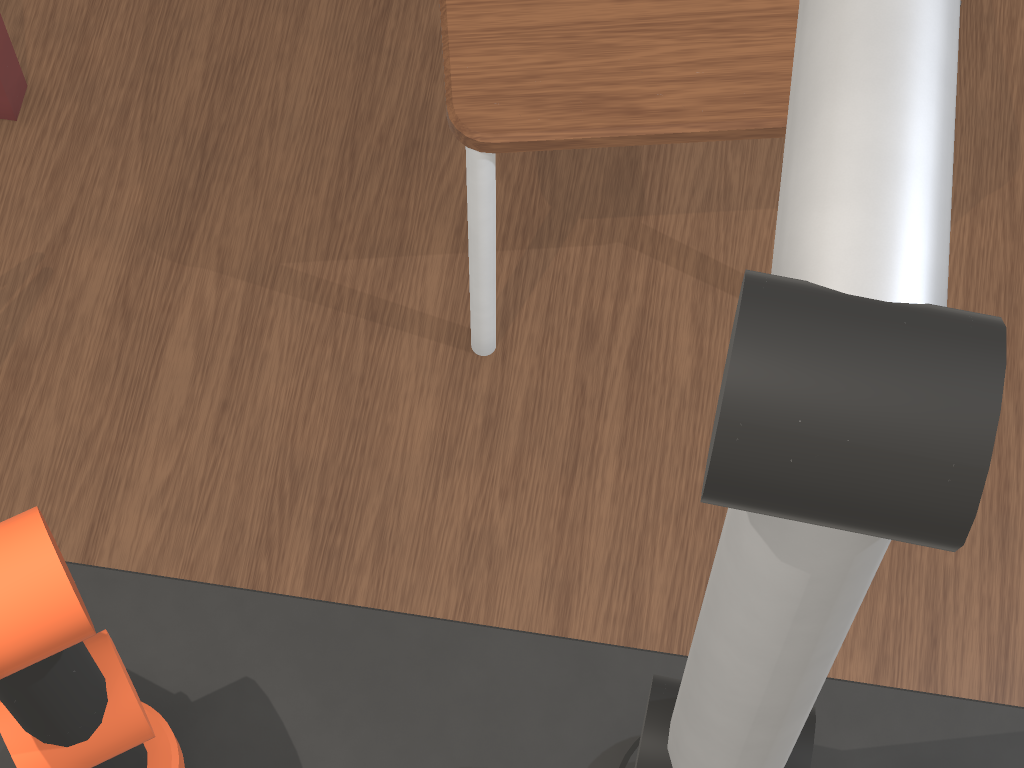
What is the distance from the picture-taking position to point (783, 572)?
2.801 ft

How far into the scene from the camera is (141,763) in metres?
1.299

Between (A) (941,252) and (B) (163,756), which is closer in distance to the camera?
(A) (941,252)

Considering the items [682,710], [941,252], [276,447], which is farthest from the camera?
[276,447]

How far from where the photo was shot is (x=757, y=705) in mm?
1008

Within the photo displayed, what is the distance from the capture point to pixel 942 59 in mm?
853

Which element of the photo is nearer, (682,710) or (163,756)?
(682,710)

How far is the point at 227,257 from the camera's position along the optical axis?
232.8cm

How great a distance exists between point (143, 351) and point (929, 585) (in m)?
0.896

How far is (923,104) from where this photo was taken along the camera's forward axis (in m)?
0.831

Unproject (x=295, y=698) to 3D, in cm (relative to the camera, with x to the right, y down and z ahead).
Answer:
(-14.6, 21.2, 137.5)

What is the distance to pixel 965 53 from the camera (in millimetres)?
2452

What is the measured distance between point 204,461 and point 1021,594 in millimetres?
886

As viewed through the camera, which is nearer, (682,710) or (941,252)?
(941,252)

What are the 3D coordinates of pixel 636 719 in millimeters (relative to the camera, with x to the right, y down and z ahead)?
(84, 225, 1370)

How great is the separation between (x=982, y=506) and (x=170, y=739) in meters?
1.143

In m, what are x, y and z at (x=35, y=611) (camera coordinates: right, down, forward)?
(-0.231, 0.110, 0.990)

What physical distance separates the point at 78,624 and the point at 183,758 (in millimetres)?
374

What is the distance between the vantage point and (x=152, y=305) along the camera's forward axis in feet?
7.550

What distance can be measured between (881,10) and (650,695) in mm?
496

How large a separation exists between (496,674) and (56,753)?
32.5 centimetres

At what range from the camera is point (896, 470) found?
74.2 cm

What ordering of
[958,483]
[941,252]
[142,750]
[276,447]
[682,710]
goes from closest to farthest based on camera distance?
1. [958,483]
2. [941,252]
3. [682,710]
4. [142,750]
5. [276,447]
